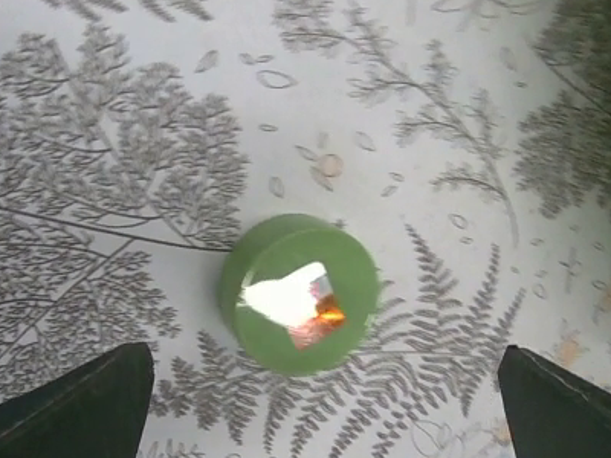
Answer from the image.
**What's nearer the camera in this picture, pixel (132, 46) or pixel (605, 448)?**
pixel (605, 448)

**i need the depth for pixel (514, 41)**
21.2 cm

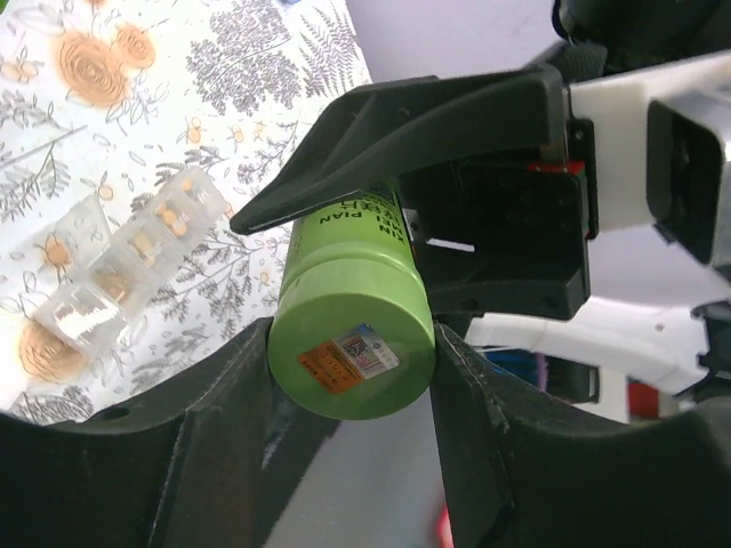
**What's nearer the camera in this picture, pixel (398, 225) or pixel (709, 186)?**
pixel (709, 186)

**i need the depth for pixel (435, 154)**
15.5 cm

